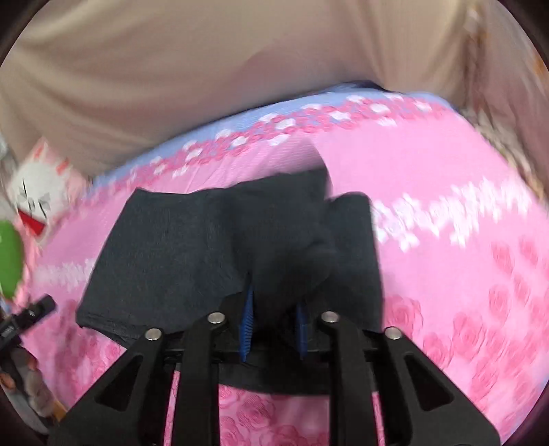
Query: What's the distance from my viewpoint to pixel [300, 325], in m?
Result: It's 0.073 m away.
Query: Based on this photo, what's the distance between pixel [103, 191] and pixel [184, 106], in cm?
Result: Somewhere around 38.4 cm.
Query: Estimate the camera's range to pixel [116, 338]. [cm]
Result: Approximately 14.4 cm.
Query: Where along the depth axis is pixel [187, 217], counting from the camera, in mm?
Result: The depth is 207 mm.
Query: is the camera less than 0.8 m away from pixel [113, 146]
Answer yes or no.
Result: yes
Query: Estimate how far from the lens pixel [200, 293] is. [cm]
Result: Somewhere near 14.6 cm.
